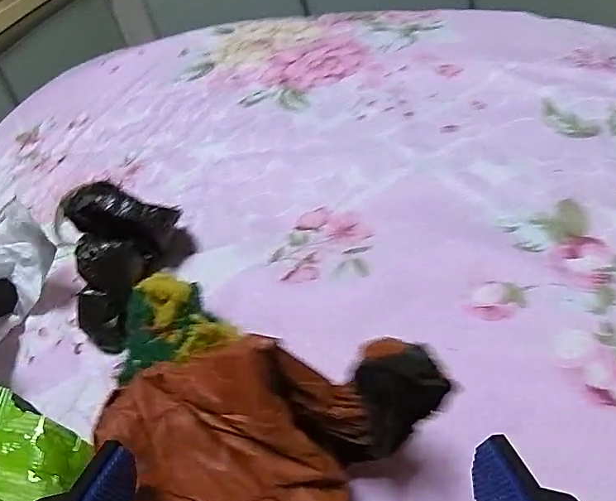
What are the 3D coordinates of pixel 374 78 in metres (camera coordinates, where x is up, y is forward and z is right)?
(0.118, 0.333, 0.045)

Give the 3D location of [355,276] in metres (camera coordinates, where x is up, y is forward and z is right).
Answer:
(-0.010, 0.210, 0.020)

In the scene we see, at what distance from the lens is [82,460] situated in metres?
0.162

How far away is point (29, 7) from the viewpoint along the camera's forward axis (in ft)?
2.505

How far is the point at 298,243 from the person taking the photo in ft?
0.761

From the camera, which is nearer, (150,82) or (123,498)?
(123,498)

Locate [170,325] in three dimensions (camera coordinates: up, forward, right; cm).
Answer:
(-2.7, 18.1, -5.0)

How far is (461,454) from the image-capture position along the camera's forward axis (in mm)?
146

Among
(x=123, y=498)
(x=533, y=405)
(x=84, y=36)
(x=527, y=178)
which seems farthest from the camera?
(x=84, y=36)

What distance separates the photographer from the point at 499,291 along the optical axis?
189 mm

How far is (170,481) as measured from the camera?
120 millimetres

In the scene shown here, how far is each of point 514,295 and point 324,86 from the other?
0.210 metres

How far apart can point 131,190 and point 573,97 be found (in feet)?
0.916

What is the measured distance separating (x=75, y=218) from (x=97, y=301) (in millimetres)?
41

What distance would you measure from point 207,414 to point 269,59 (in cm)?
32.5

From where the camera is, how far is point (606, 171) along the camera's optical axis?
22.5 centimetres

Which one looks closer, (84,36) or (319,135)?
(319,135)

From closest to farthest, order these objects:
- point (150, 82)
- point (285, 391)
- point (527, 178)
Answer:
1. point (285, 391)
2. point (527, 178)
3. point (150, 82)

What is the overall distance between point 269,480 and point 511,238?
147mm

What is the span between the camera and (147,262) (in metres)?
0.222

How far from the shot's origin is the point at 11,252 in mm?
222

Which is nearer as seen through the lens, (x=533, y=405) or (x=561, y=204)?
(x=533, y=405)

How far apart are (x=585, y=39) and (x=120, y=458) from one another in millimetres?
427
